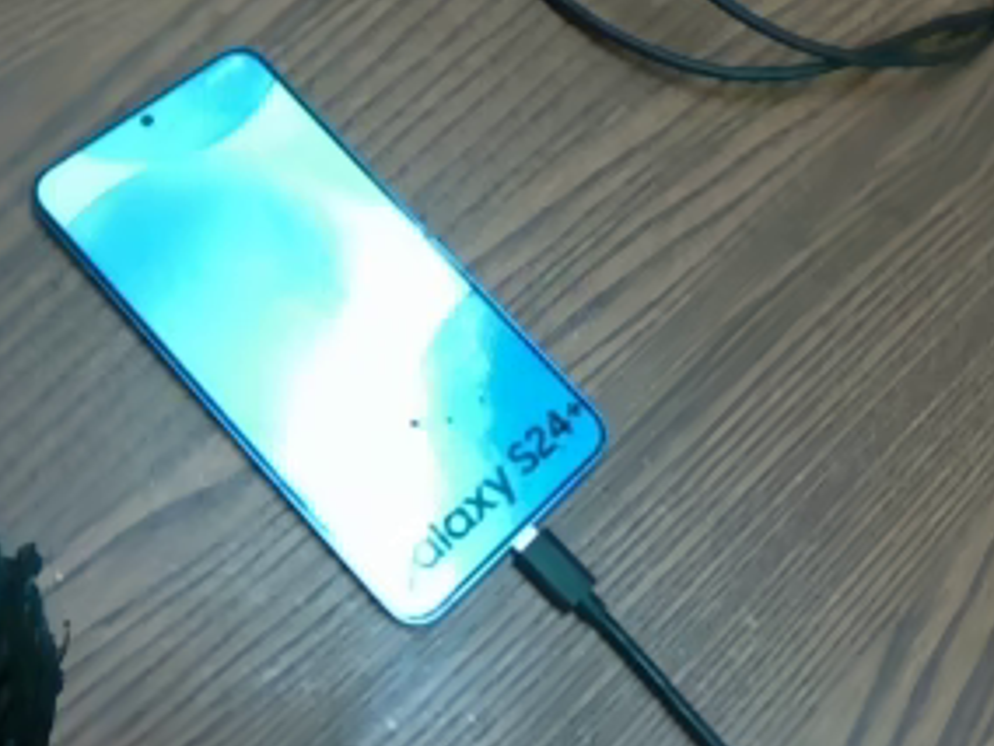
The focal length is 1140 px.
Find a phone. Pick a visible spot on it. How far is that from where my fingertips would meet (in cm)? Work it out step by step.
Where the fingertips would meet: at (586, 626), depth ~ 9.5 cm
Phone: at (397, 408), depth ~ 30.1 cm
Ahead = object depth - fingertip depth = 30.1 - 9.5 = 20.6 cm
Right of the fingertips ~ -5.2 cm
Down from the fingertips ~ 1.5 cm
Total distance = sqrt(ahead**2 + right**2 + down**2) = sqrt(20.6**2 + (-5.2)**2 + 1.5**2) = 21.3 cm
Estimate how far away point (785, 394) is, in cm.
33.8
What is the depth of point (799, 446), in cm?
33.3
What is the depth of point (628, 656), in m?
0.296
